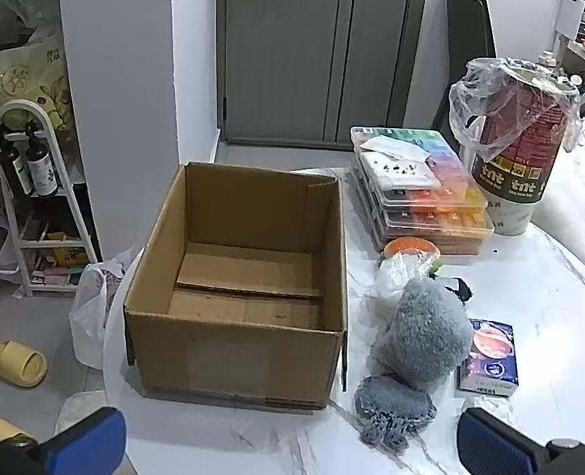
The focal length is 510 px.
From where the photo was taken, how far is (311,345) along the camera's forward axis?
0.339m

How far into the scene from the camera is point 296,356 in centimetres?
34.5

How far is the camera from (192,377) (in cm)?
36.5

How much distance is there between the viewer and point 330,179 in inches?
19.26

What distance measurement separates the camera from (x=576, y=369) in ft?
1.448

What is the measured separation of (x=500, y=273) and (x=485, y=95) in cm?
20.7

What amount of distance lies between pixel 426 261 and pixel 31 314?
1273mm

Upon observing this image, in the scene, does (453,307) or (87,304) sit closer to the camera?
(453,307)

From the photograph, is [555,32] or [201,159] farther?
[555,32]

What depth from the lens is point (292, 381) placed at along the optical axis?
0.361 metres

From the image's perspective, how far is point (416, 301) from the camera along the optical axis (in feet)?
1.300

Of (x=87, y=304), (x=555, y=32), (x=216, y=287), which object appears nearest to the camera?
(x=216, y=287)

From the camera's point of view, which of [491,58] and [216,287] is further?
[491,58]

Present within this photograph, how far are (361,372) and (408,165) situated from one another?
0.268 metres

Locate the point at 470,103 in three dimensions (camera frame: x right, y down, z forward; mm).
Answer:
(206, -160, 552)

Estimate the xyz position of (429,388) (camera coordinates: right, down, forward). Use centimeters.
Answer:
(12.1, 13.1, 41.9)

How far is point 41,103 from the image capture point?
3.487 feet

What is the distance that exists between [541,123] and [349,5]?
1532 mm

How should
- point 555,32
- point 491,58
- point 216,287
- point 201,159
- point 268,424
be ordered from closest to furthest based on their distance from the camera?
point 268,424, point 216,287, point 491,58, point 201,159, point 555,32

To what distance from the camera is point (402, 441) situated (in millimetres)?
365

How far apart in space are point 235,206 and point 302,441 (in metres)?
0.246

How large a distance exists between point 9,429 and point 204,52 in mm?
1266

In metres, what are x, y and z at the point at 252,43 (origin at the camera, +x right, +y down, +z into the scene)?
(-0.159, -0.784, 1.941)
